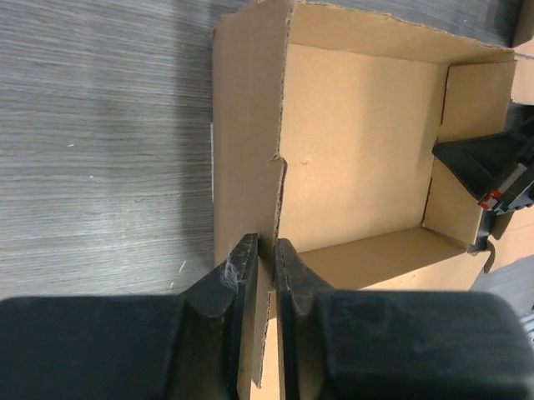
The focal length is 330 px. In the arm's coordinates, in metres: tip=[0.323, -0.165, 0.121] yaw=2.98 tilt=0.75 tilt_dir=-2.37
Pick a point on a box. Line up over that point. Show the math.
Box: at (336, 99)
Going straight down, the gripper lands at: (262, 238)
Error right in the picture ≈ 0.127 m
Error up in the picture ≈ 0.062 m
Picture right, in the arm's axes = (cos(yaw), sin(yaw)) = (cos(2.98), sin(2.98)) = (-0.987, 0.161)
Picture up, in the arm's axes = (-sin(yaw), cos(yaw)) = (-0.161, -0.987)
Move = error right · picture right + error up · picture up = 0.127 · (-0.987, 0.161) + 0.062 · (-0.161, -0.987) = (-0.135, -0.041) m
New position = tip + move = (0.323, -0.165) + (-0.135, -0.041) = (0.188, -0.206) m
Length of the move = √((-0.135)² + (-0.041)²) = 0.141 m
Lined up to begin with (within 0.02 m)? 0.141 ≥ 0.02, so no
